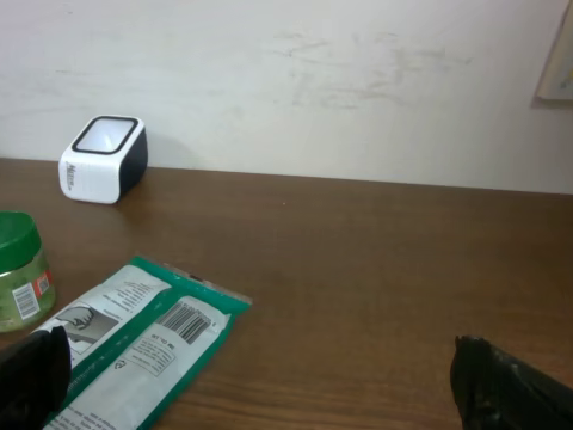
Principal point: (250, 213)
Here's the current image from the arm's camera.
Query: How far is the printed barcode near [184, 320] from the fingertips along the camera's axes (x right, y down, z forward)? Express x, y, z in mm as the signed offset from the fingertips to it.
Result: (-55, 54, 228)
